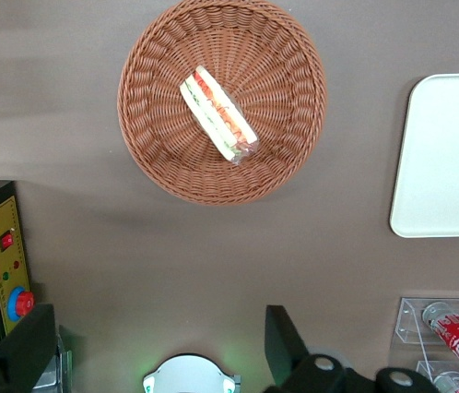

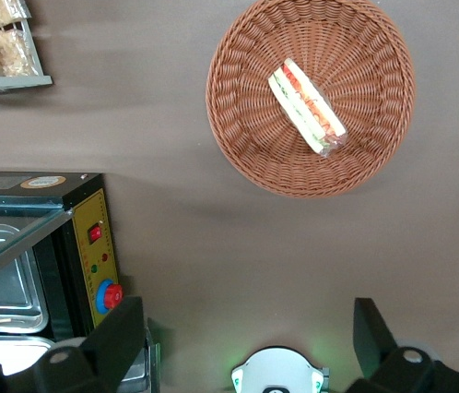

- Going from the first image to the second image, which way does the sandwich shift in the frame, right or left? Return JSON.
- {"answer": "right"}
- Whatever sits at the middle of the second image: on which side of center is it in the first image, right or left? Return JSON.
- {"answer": "left"}
